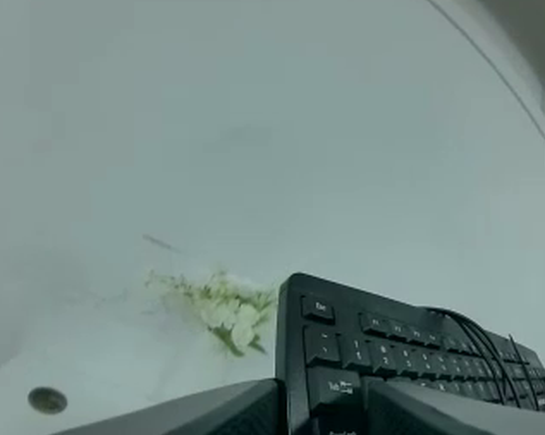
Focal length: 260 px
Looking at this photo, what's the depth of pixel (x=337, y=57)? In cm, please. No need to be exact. 60 cm
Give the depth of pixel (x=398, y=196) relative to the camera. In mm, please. 612 mm
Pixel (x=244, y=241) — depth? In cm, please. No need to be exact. 53 cm
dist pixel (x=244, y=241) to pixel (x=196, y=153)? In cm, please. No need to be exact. 20 cm
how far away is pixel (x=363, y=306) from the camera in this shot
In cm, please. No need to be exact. 13 cm
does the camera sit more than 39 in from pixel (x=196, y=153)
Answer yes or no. no
